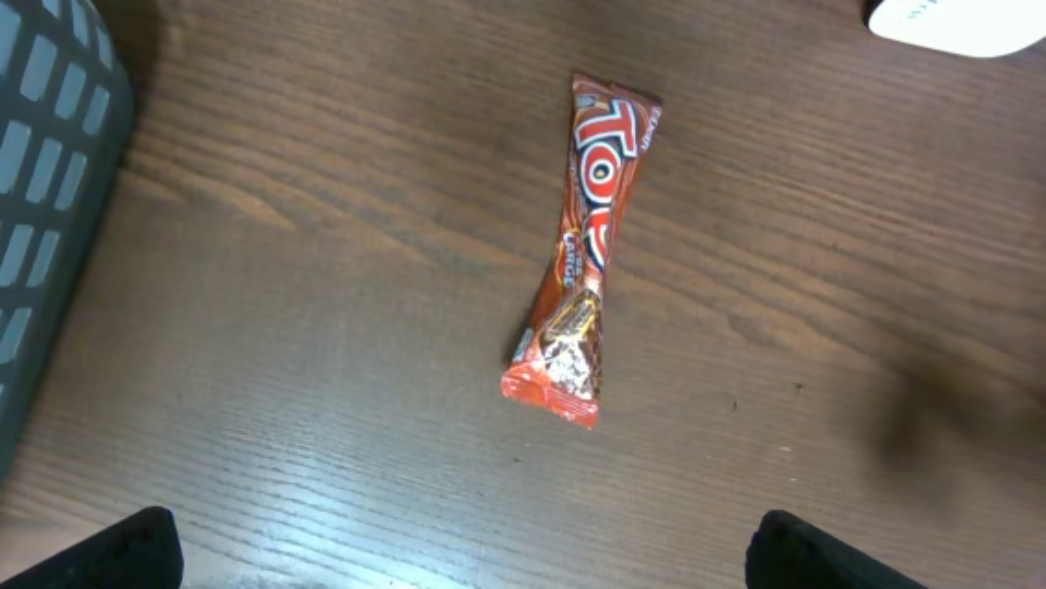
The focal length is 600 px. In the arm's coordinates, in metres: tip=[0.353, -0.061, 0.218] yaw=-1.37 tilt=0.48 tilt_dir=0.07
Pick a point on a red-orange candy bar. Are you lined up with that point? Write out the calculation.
Red-orange candy bar: at (553, 374)
Going straight down, the gripper lands at: (429, 401)
Offset right in the picture ~ 0.062 m
Offset up in the picture ~ 0.016 m
Picture right, in the arm's axes = (cos(yaw), sin(yaw)) = (cos(-1.37), sin(-1.37)) = (0.199, -0.980)
Picture up, in the arm's axes = (-sin(yaw), cos(yaw)) = (0.980, 0.199)
Move = offset right * picture right + offset up * picture up = 0.062 * (0.199, -0.980) + 0.016 * (0.980, 0.199) = (0.028, -0.058) m
New position = tip + move = (0.353, -0.061) + (0.028, -0.058) = (0.381, -0.119) m
Distance to move = sqrt(0.028**2 + (-0.058)**2) = 0.064 m
Lined up (within 0.02 m)? 0.064 >= 0.02, so no
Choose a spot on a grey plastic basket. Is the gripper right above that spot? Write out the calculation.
Grey plastic basket: at (0, 107)
Going straight down, the gripper lands at: (429, 401)
Offset right in the picture ~ -0.151 m
Offset up in the picture ~ 0.110 m
Picture right, in the arm's axes = (cos(yaw), sin(yaw)) = (cos(-1.37), sin(-1.37)) = (0.199, -0.980)
Picture up, in the arm's axes = (-sin(yaw), cos(yaw)) = (0.980, 0.199)
Move = offset right * picture right + offset up * picture up = -0.151 * (0.199, -0.980) + 0.110 * (0.980, 0.199) = (0.078, 0.170) m
New position = tip + move = (0.353, -0.061) + (0.078, 0.170) = (0.431, 0.109) m
Distance to move = sqrt(0.078**2 + 0.170**2) = 0.187 m
Lined up (within 0.02 m)? 0.187 >= 0.02, so no
